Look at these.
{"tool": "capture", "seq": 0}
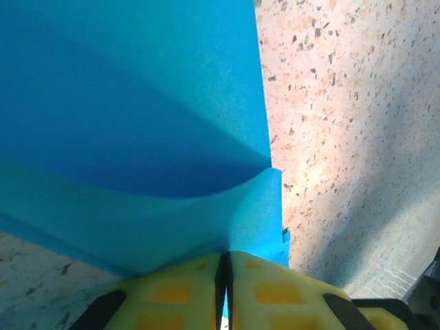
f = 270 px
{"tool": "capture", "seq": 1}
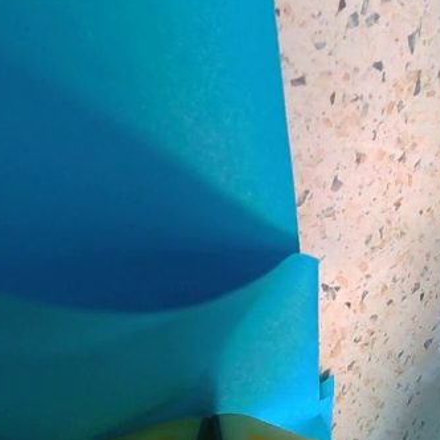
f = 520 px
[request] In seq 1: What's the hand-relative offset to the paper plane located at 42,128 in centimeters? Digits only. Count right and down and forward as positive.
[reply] -2, -6, -1
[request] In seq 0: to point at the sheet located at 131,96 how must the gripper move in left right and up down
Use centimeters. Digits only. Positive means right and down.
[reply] -2, -6
